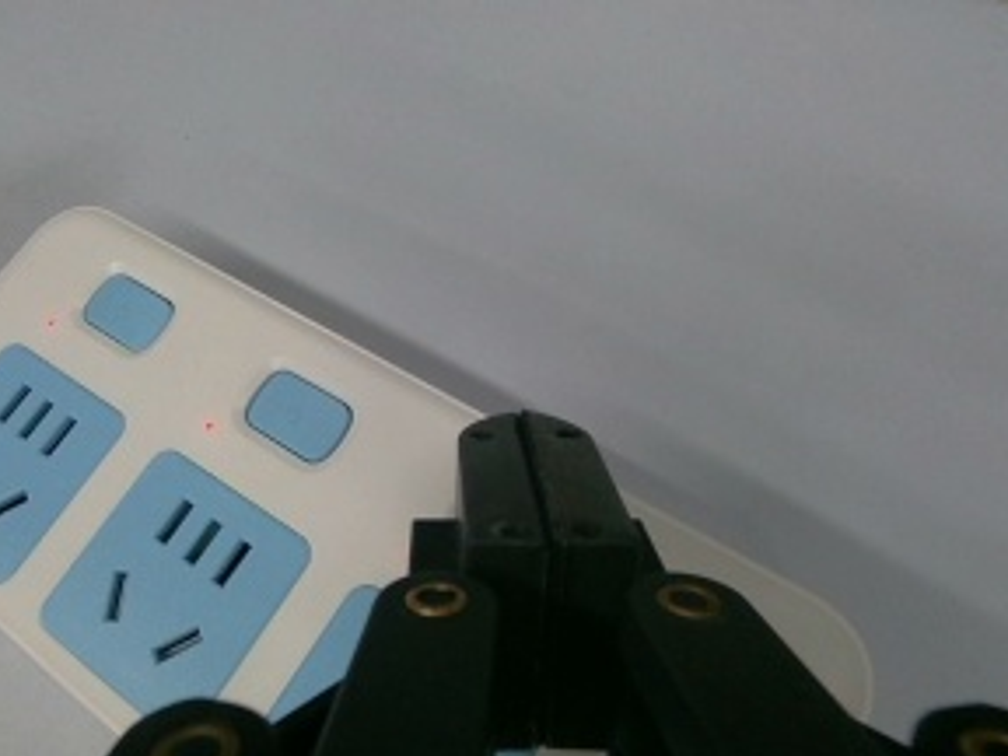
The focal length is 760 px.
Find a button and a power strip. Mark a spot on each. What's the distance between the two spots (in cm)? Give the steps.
Button: at (299, 414), depth ≈ 12.4 cm
Power strip: at (148, 460), depth ≈ 12.6 cm
Difference in the image plane ≈ 2.7 cm
Depth difference = 12.6 - 12.4 = 0.2 cm
Straight-line distance = √(difference in the image plane² + depth difference²) = √(2.7² + 0.2²) = 2.7 cm
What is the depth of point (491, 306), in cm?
15.8
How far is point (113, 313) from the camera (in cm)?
13.9
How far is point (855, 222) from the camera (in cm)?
15.0
